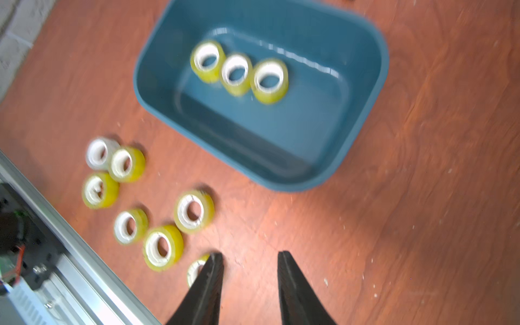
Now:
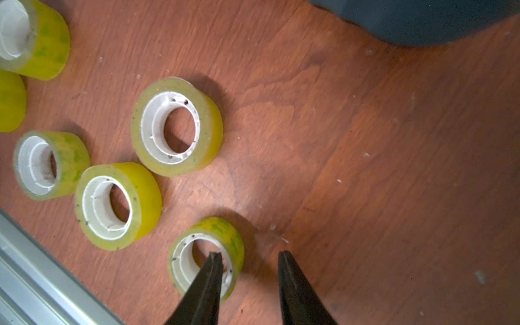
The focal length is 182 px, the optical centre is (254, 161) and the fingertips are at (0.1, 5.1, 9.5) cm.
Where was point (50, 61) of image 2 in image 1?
[135, 175]
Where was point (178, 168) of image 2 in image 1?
[193, 230]
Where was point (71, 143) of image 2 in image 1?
[141, 215]
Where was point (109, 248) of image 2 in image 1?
[158, 270]
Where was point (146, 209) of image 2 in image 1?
[177, 250]
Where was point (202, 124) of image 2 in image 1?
[204, 210]
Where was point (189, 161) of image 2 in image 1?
[199, 227]
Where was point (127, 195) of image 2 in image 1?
[169, 243]
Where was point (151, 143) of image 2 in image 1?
[181, 217]
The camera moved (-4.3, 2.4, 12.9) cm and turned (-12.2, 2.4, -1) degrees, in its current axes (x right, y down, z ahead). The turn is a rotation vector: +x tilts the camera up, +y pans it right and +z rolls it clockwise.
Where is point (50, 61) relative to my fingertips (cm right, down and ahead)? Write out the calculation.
Match in image 1: (135, 175)
Lens distortion: small
With the camera's turn undone = (135, 175) rotated by (12.2, -2.4, 1) degrees = (123, 134)
Shift in x = 123 - 50 = 73 px
Pixels from centre = 123 - 254 = -131 px
Depth = (focal length * move right - pixels from centre * move ahead) / shift = (182 * (-4.3) - (-131) * 12.9) / 73 = (-782.6 - (-1689.9)) / 73 = 907.3 / 73 = 12.4 cm
Right of the camera ≈ -13.9 cm
Down from the camera ≈ -6.4 cm
Offset = (right, down, depth) - fingertips = (-13.9, -6.4, 12.4) - (0.1, 5.1, 9.5) = (-14.0, -11.5, 2.9) cm
Between the fingers? no
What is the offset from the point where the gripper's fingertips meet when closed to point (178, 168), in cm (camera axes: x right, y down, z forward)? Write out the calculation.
Match in image 1: (193, 230)
Lens distortion: small, but non-square pixels can throw off triangulation
Depth ≈ 9.6 cm
Right of the camera = (x - centre x) * depth / focal length = (178 - 254) * 9.6 / 182 = -4.0 cm
Down from the camera = (y - centre y) * depth / focal length = (168 - 161) * 9.6 / 182 = 0.4 cm
Offset = (right, down, depth) - fingertips = (-4.0, 0.4, 9.6) - (0.1, 5.1, 9.5) = (-4.1, -4.7, 0.1) cm
Between the fingers? no
